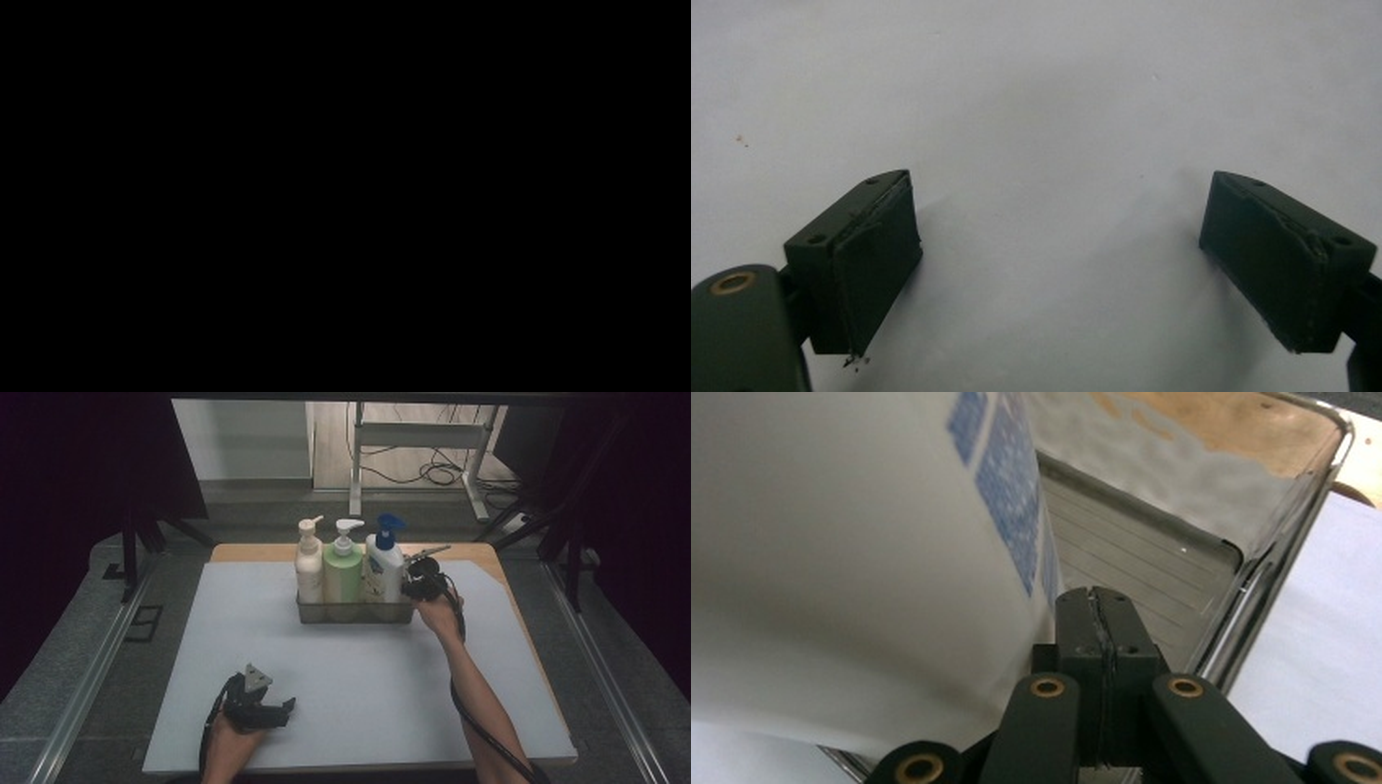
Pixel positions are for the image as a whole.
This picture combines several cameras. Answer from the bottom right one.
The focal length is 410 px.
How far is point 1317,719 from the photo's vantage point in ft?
0.48

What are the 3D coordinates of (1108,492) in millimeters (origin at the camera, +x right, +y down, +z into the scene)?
(36, -48, 203)

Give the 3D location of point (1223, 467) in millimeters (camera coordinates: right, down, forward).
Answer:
(73, -47, 156)

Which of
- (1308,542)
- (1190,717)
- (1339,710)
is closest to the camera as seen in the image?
(1190,717)

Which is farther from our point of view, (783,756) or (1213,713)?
(783,756)

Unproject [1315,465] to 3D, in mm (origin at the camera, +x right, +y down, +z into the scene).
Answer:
(87, -38, 123)

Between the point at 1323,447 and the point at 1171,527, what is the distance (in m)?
0.07

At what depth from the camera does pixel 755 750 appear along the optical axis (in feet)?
0.53

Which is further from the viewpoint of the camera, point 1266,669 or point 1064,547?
point 1064,547

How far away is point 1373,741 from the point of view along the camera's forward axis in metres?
0.14

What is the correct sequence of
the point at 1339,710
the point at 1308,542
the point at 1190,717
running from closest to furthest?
the point at 1190,717, the point at 1339,710, the point at 1308,542

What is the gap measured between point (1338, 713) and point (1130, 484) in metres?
0.13

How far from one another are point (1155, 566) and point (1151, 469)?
0.04 meters

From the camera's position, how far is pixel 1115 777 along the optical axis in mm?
141

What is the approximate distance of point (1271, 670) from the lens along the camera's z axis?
0.515ft

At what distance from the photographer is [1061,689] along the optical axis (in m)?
0.07

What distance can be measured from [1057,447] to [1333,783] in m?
0.19

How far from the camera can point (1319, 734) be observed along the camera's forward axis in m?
0.14

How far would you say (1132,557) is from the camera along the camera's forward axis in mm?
185

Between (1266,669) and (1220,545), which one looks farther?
(1220,545)

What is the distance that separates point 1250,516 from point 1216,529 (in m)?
0.02

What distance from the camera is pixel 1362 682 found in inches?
5.97
